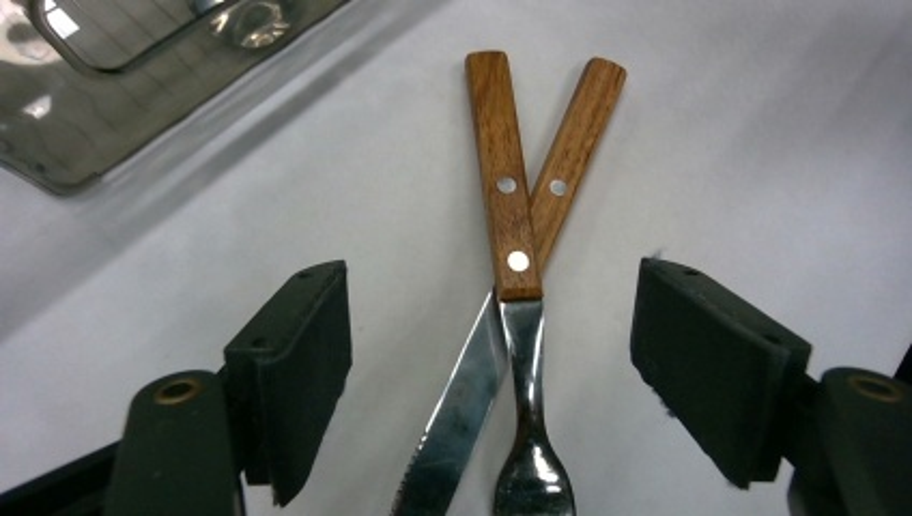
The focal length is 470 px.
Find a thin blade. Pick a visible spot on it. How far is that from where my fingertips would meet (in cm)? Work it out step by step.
Where the fingertips would meet: at (498, 285), depth ≈ 11.2 cm
Thin blade: at (442, 456), depth ≈ 13.6 cm
Ahead = object depth − fingertip depth = 13.6 − 11.2 = 2.4 cm
Right of the fingertips ≈ -1.4 cm
Down from the fingertips ≈ 5.2 cm
Straight-line distance = √(ahead² + right² + down²) = √(2.4² + (-1.4)² + 5.2²) = 5.9 cm
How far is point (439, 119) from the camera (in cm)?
17.3
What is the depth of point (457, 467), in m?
0.14
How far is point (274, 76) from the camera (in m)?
0.17
